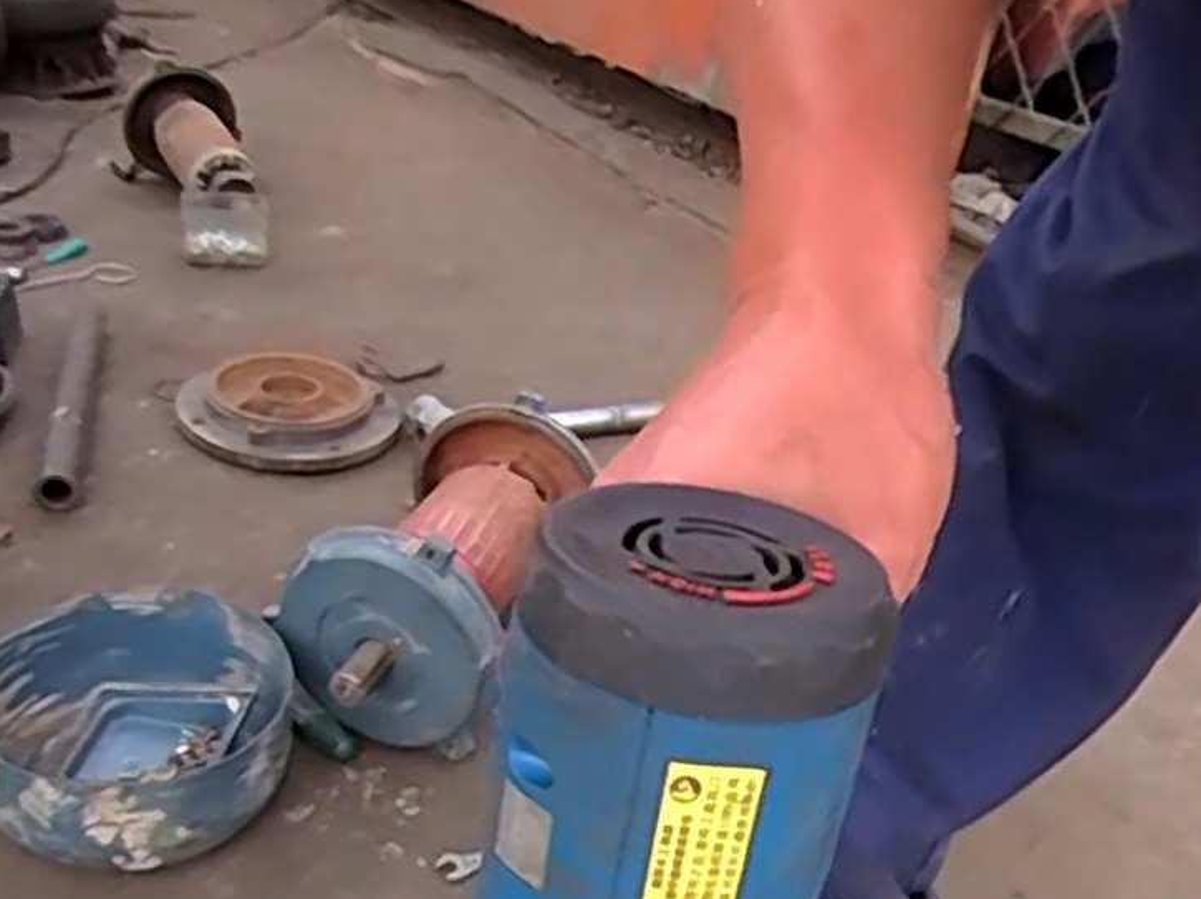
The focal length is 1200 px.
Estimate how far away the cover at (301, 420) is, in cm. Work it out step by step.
Edges: (172, 404), (403, 420)
Physical span ~ 26.5 cm
Apparent span = sqrt((403 - 172)**2 + (420 - 404)**2) = 232 px
Distance from the camera = focal length * physical span / apparent span = 1200 * 26.5 / 232 = 137.1 cm
